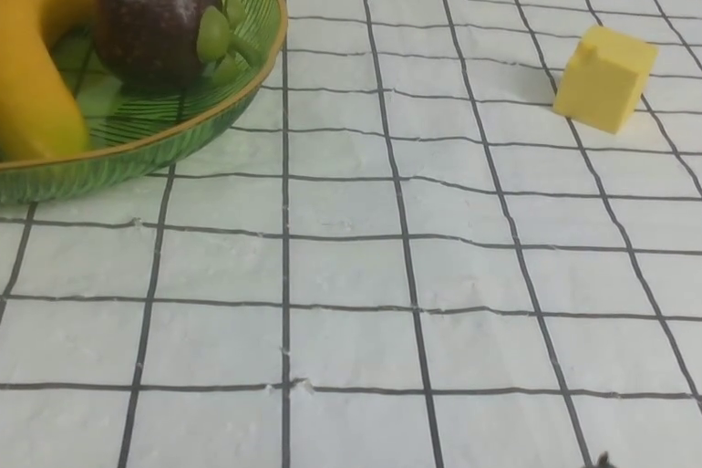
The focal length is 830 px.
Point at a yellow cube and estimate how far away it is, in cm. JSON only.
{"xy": [604, 78], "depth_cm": 40.0}
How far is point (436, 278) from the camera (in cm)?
31.9
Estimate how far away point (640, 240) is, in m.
0.351
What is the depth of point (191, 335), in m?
0.284
